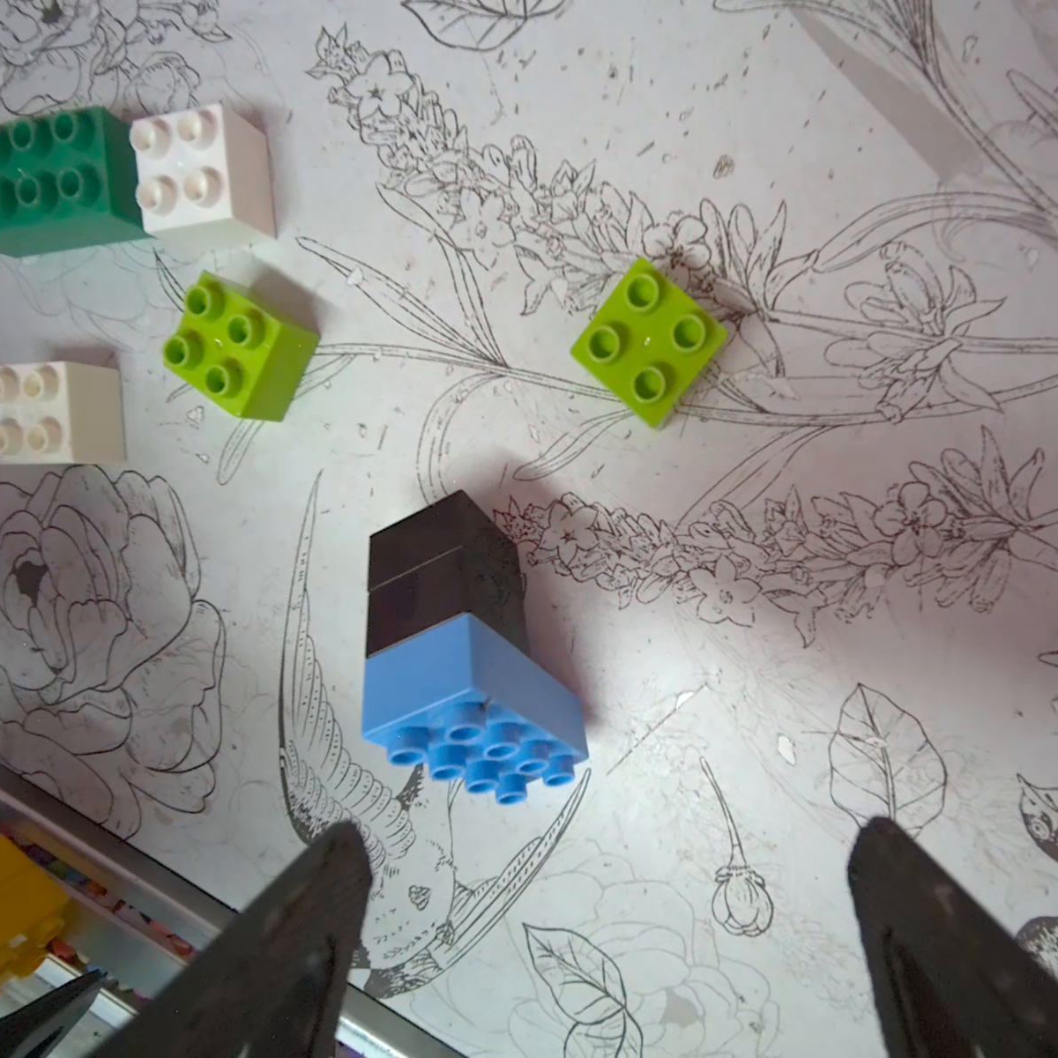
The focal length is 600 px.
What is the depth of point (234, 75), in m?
0.197
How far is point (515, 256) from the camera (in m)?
0.186
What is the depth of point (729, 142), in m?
0.173
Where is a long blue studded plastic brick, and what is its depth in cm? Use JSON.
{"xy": [466, 707], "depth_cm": 13.8}
